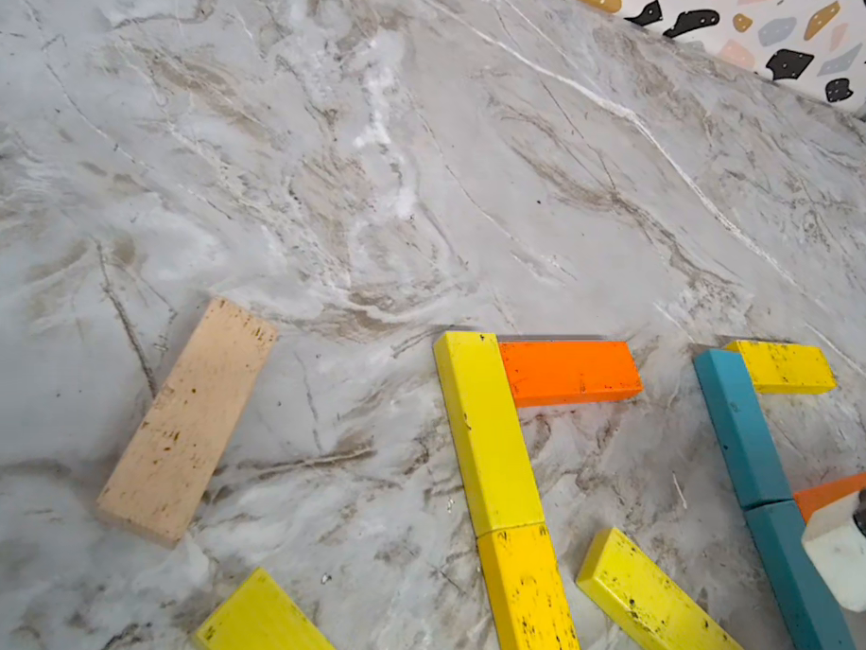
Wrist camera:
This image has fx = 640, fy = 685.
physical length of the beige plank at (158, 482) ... 8.7 centimetres
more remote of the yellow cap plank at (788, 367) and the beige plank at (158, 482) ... the yellow cap plank
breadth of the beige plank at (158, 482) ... 3.0 centimetres
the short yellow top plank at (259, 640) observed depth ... 21.4 centimetres
